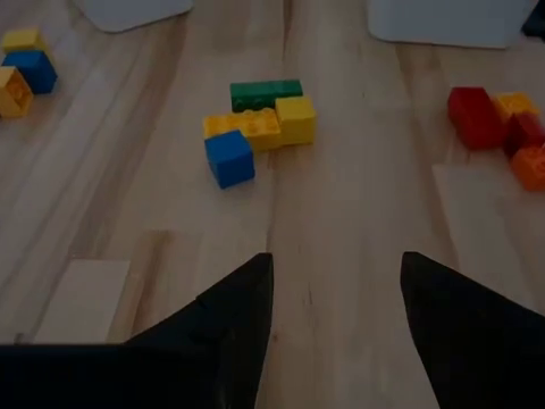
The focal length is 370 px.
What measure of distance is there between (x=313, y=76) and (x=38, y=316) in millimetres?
321

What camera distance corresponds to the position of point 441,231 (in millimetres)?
270

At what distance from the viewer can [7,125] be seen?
0.354 meters

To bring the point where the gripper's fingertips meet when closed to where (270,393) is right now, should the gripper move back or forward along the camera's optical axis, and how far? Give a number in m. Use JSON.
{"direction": "forward", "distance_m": 0.100}

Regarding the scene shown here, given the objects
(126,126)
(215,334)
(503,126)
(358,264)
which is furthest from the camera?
(126,126)

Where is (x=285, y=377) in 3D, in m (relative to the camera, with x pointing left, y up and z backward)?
(-0.008, -0.101, -0.212)

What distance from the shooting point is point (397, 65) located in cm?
40.8

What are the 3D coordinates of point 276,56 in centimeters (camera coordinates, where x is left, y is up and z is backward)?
(-0.5, 16.8, -42.0)

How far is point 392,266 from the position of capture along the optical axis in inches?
9.99

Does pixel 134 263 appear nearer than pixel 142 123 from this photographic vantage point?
Yes

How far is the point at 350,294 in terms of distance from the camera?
0.794 feet

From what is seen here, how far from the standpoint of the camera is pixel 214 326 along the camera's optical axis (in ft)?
0.214

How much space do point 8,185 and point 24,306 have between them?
0.113m

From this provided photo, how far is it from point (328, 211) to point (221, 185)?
87 millimetres

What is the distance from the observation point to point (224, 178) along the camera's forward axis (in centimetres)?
29.3

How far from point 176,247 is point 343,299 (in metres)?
0.123

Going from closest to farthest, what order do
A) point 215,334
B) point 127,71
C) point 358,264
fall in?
point 215,334, point 358,264, point 127,71

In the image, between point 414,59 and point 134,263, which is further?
point 414,59

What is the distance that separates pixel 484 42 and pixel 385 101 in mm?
178

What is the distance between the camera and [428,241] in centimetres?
26.5

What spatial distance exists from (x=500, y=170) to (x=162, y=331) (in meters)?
0.331

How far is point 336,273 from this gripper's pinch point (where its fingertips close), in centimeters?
14.9

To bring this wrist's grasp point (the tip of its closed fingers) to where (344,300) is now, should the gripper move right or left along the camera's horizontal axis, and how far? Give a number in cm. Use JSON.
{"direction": "right", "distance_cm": 2.8}

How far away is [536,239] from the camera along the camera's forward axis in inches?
10.35

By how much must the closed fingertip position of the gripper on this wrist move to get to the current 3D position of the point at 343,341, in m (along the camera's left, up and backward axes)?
(-0.024, -0.065, -0.116)

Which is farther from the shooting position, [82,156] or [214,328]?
[82,156]

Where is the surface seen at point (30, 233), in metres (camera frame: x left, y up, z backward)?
(0.174, -0.021, -0.280)
